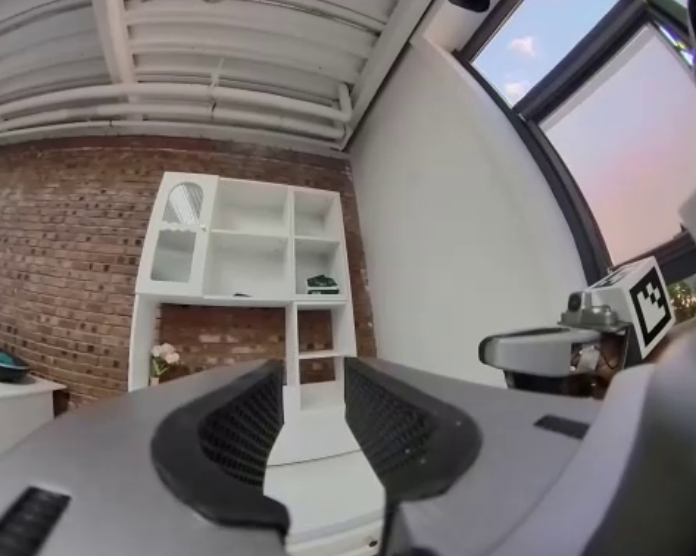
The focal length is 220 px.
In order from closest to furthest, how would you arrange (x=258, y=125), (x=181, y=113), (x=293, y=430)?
(x=293, y=430) → (x=181, y=113) → (x=258, y=125)

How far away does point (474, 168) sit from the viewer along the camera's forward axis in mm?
915

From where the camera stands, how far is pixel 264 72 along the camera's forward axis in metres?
1.221

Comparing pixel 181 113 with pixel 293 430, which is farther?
pixel 181 113

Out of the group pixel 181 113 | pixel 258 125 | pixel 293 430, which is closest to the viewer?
pixel 293 430

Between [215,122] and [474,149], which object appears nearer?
[474,149]

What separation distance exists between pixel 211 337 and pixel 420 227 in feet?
4.373

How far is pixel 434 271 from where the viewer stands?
1.157m

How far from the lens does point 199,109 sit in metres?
1.061

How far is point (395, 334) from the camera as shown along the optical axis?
1.403 metres

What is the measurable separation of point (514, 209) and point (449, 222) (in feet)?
1.074

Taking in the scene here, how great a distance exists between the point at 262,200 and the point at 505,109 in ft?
4.818

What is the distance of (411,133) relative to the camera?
1.233m

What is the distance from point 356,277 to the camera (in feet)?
5.325

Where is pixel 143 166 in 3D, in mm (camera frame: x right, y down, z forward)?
(-1477, -775, 1077)

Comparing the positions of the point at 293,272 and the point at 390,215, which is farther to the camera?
the point at 390,215

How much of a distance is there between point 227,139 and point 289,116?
0.553m

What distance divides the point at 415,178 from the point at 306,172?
90.9 cm

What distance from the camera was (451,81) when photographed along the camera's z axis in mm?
920

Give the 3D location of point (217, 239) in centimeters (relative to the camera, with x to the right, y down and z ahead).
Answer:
(-67.8, -19.1, 101.6)

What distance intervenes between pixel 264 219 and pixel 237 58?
1319 mm

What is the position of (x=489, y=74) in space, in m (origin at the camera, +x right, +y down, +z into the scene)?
(0.899, -1.152, 0.899)

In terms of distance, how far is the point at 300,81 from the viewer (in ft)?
4.498
